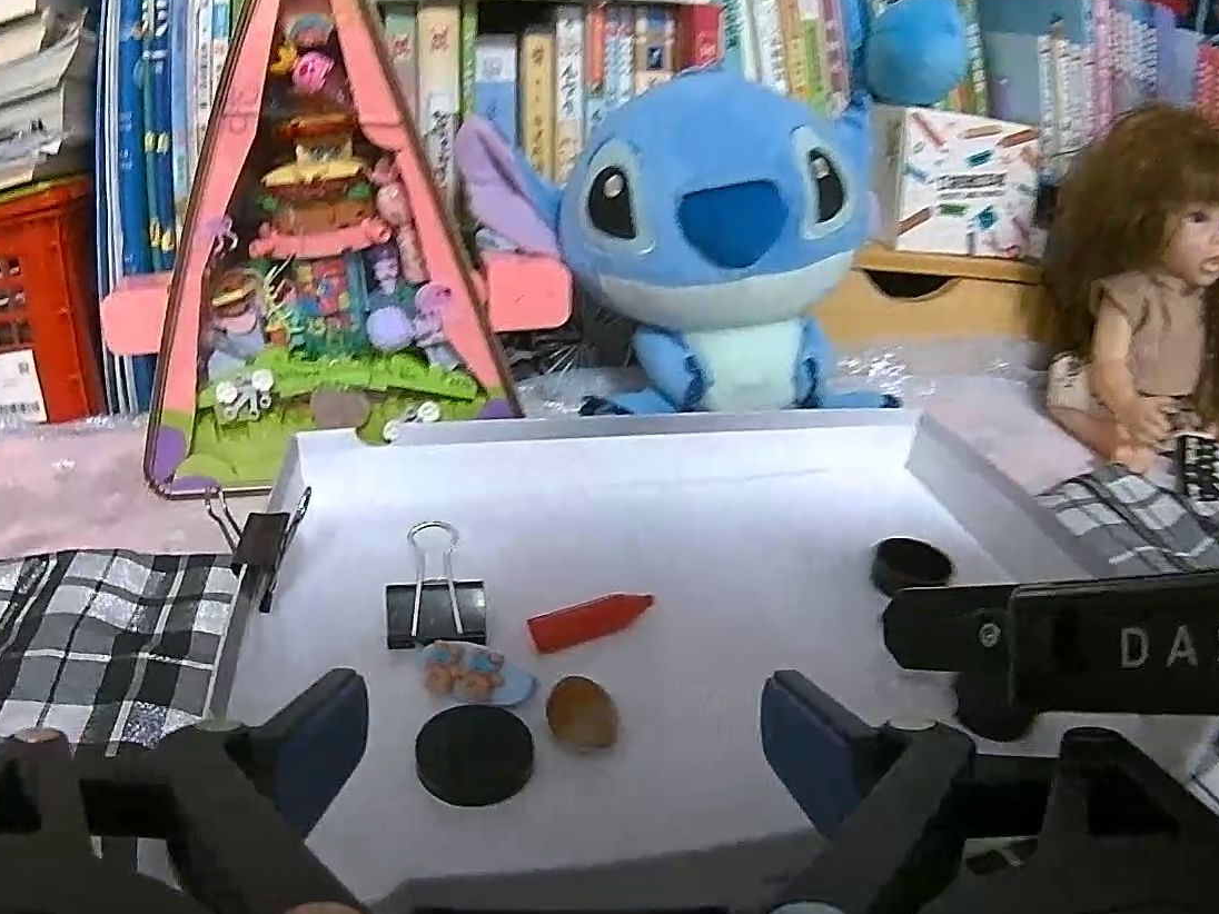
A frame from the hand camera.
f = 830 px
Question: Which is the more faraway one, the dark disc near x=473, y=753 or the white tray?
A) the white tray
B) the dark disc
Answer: A

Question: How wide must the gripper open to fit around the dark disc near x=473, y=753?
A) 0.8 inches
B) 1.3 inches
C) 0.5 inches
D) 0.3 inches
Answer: B

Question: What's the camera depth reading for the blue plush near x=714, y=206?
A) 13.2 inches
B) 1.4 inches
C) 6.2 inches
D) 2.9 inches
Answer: A

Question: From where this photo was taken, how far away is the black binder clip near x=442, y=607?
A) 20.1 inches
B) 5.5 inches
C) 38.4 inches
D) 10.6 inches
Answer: D

